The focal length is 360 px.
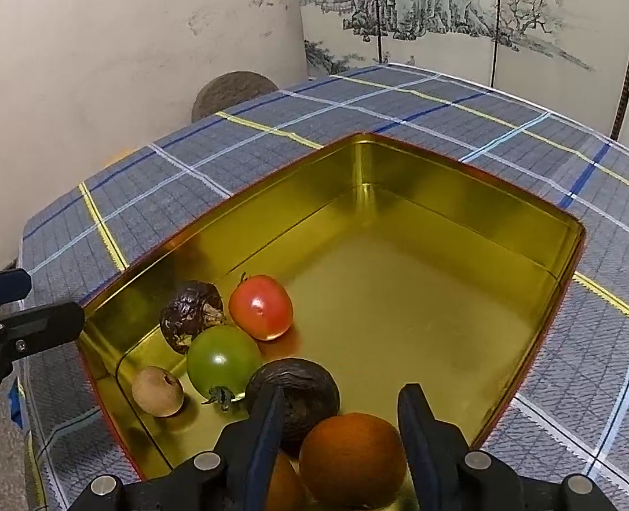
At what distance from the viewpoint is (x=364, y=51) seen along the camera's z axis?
1308mm

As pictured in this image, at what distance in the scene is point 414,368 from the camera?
16.4cm

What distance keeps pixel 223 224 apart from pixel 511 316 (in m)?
0.176

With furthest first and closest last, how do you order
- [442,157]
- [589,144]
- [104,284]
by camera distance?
[589,144], [104,284], [442,157]

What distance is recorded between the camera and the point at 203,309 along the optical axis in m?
0.166

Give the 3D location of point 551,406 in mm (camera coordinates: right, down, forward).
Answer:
(117, 71, 135)

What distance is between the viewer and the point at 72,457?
0.139 metres

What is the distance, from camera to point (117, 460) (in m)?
0.141

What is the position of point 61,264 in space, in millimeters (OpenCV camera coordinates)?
(-239, 0, 275)

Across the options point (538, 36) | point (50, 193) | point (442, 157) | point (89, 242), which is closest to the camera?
point (442, 157)

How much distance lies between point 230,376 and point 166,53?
1.603 m

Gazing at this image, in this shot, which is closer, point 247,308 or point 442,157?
point 247,308

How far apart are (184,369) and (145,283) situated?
5.3 cm

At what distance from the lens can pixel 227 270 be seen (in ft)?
0.743

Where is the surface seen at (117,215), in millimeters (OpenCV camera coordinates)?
(-198, -46, 318)

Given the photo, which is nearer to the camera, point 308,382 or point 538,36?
point 308,382

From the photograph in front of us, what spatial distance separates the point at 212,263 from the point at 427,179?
15.4 cm

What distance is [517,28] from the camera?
744 millimetres

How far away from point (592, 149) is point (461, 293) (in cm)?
33.9

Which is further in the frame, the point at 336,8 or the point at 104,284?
the point at 336,8

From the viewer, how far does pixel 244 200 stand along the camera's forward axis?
0.696ft

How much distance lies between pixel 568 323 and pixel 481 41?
109.1 centimetres

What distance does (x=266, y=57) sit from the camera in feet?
5.078
